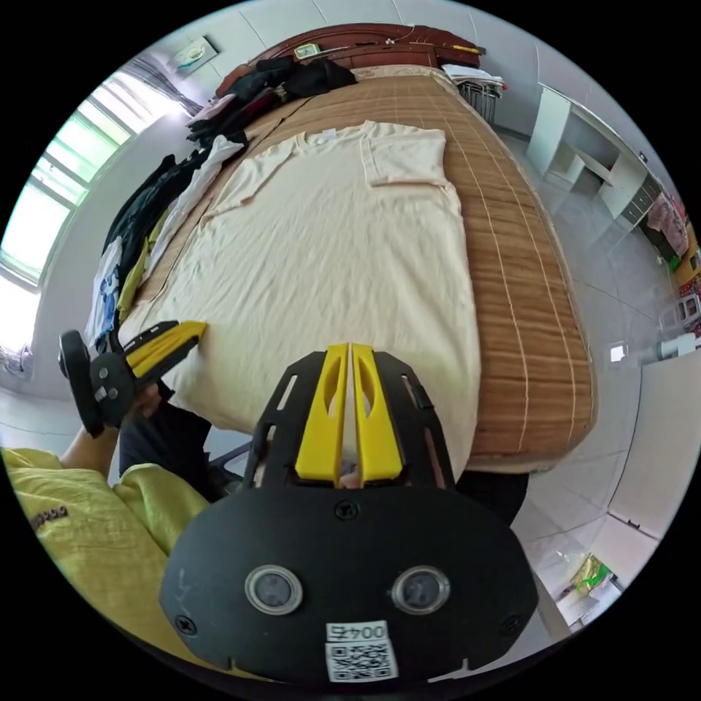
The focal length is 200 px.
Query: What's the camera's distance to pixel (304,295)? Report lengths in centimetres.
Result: roughly 27 centimetres
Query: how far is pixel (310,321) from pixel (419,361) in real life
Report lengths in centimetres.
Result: roughly 14 centimetres
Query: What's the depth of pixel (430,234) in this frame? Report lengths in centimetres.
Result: roughly 26 centimetres
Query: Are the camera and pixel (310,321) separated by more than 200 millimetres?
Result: yes
